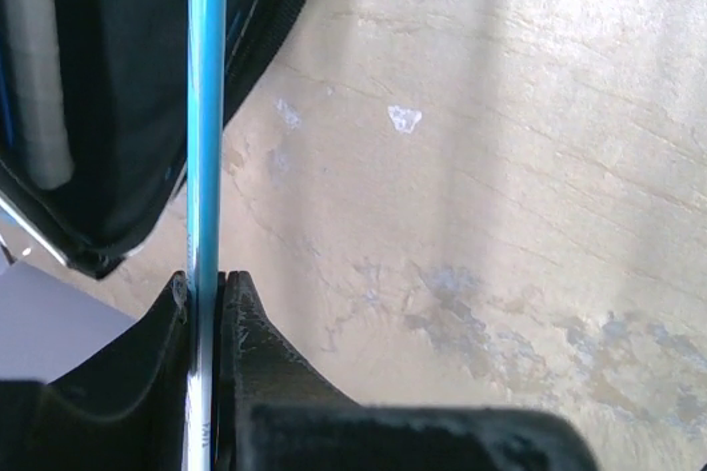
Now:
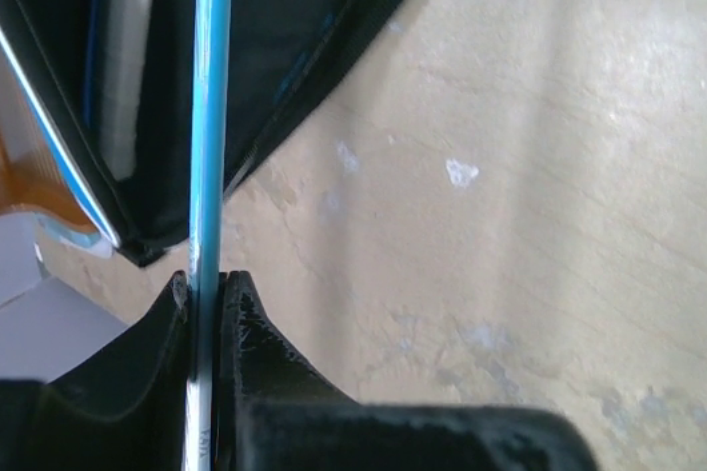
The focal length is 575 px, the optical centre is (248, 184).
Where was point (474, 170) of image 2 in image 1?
[417, 114]
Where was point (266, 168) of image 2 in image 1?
hidden
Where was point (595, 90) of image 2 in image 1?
[532, 18]
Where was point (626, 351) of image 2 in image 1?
[585, 280]
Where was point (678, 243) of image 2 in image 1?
[628, 170]
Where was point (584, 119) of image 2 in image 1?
[524, 51]
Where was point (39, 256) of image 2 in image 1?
[2, 241]
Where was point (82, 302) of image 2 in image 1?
[52, 283]
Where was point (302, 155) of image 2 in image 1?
[243, 116]
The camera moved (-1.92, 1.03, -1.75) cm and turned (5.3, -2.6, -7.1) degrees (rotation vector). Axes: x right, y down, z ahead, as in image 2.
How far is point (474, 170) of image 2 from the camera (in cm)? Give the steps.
Match in image 1: (417, 114)
Lens distortion: small
With the camera's turn undone = (417, 114) rotated by (-5.3, 2.6, 7.1) degrees = (449, 190)
Parallax in x = 449 - 474 = -25 px
Pixels from centre = 449 - 248 = 201 px
Depth = (focal length * move right - pixels from centre * move ahead) / parallax = (575 * (-1.92) - 201 * (-1.75)) / (-25) = (-1104 - (-351.75)) / (-25) = -752.25 / (-25) = 30.1 cm
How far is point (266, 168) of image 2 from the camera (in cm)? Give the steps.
Match in image 1: hidden, so can't triangulate
Depth ~ 39.7 cm
